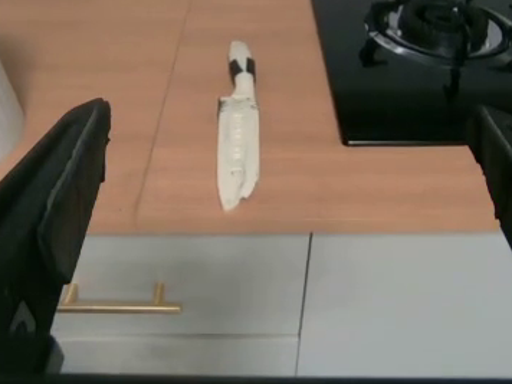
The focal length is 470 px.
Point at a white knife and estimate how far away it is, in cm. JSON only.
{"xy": [239, 134], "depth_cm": 46.7}
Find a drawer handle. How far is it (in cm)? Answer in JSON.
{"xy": [166, 309], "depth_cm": 51.6}
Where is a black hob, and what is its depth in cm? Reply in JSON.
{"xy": [445, 46], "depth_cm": 60.8}
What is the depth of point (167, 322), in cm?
58.7
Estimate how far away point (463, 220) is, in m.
0.426
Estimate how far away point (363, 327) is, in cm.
61.1
